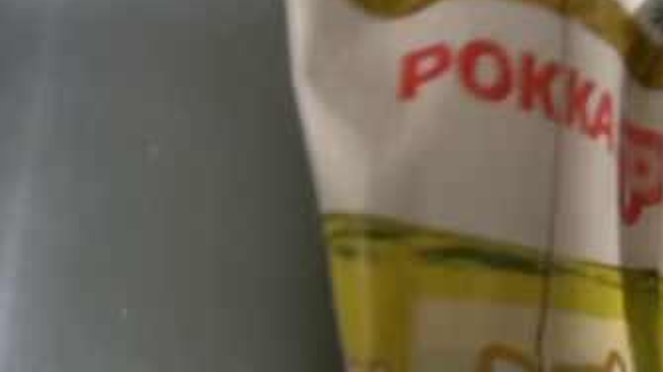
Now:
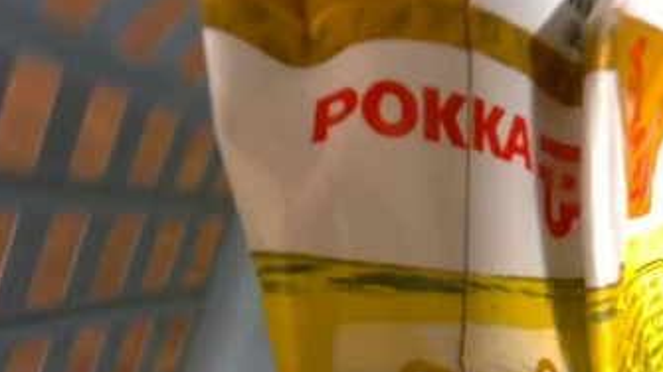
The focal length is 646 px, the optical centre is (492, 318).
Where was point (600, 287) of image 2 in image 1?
moved
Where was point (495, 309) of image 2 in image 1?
moved
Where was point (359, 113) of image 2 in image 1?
moved
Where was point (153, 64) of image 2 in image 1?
out of view
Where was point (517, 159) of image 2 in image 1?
moved
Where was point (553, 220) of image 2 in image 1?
moved
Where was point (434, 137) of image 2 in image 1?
moved
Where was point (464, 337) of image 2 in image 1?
moved
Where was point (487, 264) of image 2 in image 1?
moved
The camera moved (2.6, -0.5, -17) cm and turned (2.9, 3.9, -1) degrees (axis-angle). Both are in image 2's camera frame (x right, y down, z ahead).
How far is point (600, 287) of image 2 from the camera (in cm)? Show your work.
In image 1: it moved, so can't triangulate
Depth by eye ≈ 6.6 cm
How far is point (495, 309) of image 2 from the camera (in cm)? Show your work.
In image 1: it moved, so can't triangulate
Depth by eye ≈ 6.2 cm
